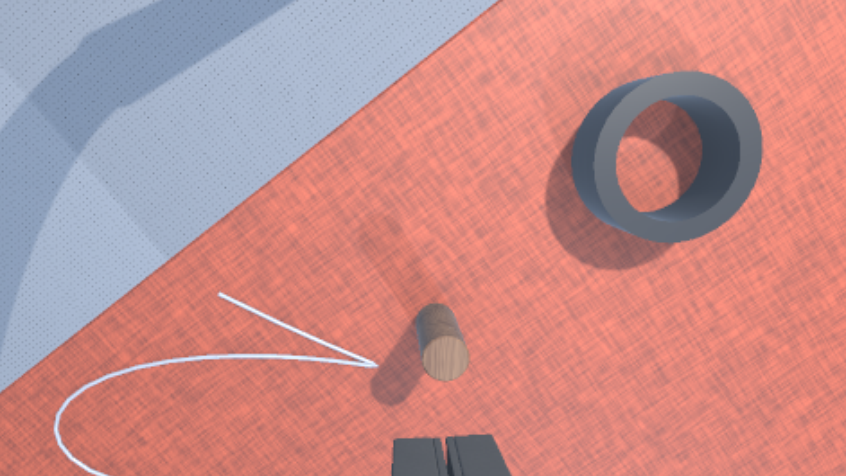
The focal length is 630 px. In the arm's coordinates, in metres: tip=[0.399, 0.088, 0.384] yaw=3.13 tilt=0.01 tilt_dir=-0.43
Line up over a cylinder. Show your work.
Cylinder: at (440, 343)
Where the gripper would land: (402, 233)
Error right in the image ≈ 0.019 m
Error up in the image ≈ -0.056 m
Image right, in the arm's axes = (cos(yaw), sin(yaw)) = (cos(3.13), sin(3.13)) = (-1.000, 0.012)
Image up, in the arm's axes = (-sin(yaw), cos(yaw)) = (-0.012, -1.000)
Move = error right * image right + error up * image up = 0.019 * (-1.000, 0.012) + (-0.056) * (-0.012, -1.000) = (-0.018, 0.056) m
Goal = tip + move = (0.399, 0.088) + (-0.018, 0.056) = (0.381, 0.144) m
Distance to move = sqrt((-0.018)^2 + 0.056^2) = 0.059 m
Lined up already (within 0.02 m)? 0.059 >= 0.02, so no
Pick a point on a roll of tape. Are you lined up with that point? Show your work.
Roll of tape: at (717, 167)
Where the gripper would land: (402, 233)
Error right in the image ≈ 0.207 m
Error up in the image ≈ 0.037 m
Image right, in the arm's axes = (cos(yaw), sin(yaw)) = (cos(3.13), sin(3.13)) = (-1.000, 0.012)
Image up, in the arm's axes = (-sin(yaw), cos(yaw)) = (-0.012, -1.000)
Move = error right * image right + error up * image up = 0.207 * (-1.000, 0.012) + 0.037 * (-0.012, -1.000) = (-0.207, -0.035) m
Goal = tip + move = (0.399, 0.088) + (-0.207, -0.035) = (0.192, 0.053) m
Distance to move = sqrt((-0.207)^2 + (-0.035)^2) = 0.210 m
Lined up (within 0.02 m)? 0.210 >= 0.02, so no
